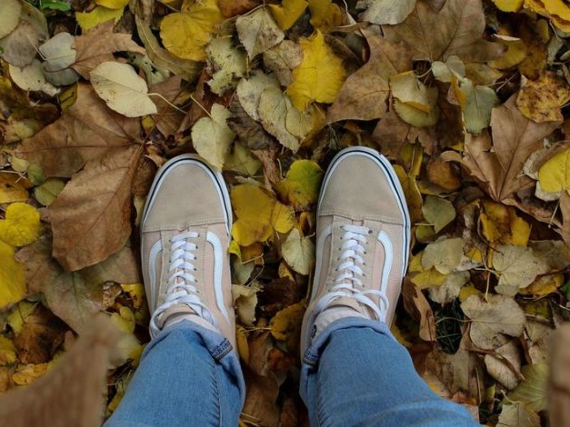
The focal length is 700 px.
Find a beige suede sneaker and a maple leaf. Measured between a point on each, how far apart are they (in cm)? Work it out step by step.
Beige suede sneaker: pixel (358, 243), depth ≈ 84.4 cm
Maple leaf: pixel (92, 180), depth ≈ 78.0 cm
Offset in the image plane ≈ 31.1 cm
Depth offset = 84.4 - 78.0 = 6.4 cm
Distance = sqrt(offset in the image plane^2 + depth offset^2) = sqrt(31.1^2 + 6.4^2) = 31.8 cm
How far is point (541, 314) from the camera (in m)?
0.805
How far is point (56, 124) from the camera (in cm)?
76.8
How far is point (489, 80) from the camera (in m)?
0.775
